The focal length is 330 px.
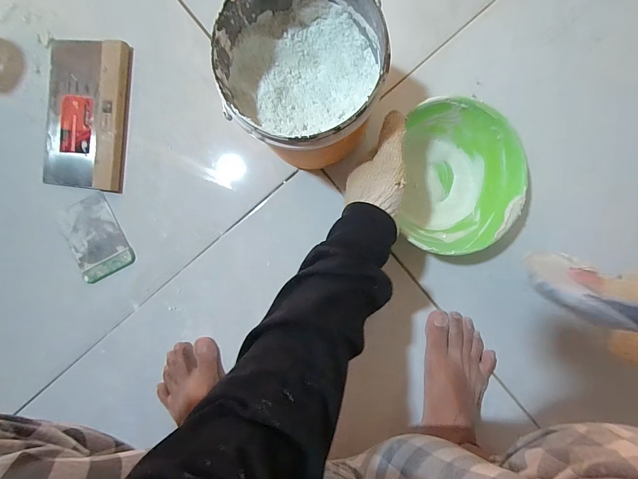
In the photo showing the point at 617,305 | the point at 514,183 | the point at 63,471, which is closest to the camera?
the point at 63,471

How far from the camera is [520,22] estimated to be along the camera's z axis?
43.4 centimetres

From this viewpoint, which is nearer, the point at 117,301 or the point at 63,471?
the point at 63,471

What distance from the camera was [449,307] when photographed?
0.43m

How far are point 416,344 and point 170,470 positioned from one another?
323mm

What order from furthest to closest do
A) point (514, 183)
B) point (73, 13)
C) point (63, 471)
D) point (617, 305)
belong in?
point (73, 13)
point (514, 183)
point (617, 305)
point (63, 471)

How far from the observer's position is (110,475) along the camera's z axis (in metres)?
0.22

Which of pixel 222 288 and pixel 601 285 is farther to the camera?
pixel 222 288

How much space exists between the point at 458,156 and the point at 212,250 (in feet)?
1.14

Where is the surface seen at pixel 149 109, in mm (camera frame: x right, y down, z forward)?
(-231, -177, 449)

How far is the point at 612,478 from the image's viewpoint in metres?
0.16

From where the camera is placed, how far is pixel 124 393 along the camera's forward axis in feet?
1.55

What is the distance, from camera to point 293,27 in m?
0.34

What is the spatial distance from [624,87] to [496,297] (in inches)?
12.44

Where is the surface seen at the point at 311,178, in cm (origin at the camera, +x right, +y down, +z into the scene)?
(-1.0, -8.3, 44.5)

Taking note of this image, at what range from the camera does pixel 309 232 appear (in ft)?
1.49

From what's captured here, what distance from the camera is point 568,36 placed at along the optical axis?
1.381 feet

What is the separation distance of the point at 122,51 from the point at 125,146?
0.403 feet

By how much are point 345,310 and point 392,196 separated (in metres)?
0.12

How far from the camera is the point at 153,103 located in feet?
1.47

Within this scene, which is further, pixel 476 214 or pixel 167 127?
pixel 167 127

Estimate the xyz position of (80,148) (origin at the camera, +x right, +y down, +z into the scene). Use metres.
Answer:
(-0.329, -0.126, 0.456)

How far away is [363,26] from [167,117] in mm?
289
